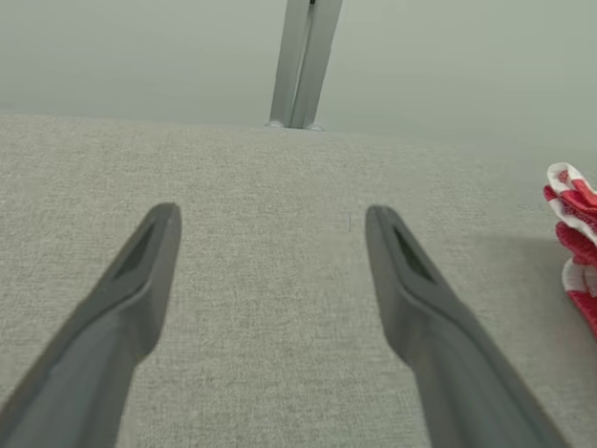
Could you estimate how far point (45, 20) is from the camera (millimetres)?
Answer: 576 millimetres.
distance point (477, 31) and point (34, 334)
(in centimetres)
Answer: 72.4 centimetres.
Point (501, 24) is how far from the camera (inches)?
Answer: 27.9 inches.
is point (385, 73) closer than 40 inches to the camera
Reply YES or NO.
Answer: YES.
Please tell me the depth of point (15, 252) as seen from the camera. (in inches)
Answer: 9.1 inches.
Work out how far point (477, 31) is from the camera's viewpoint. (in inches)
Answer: 27.8 inches.
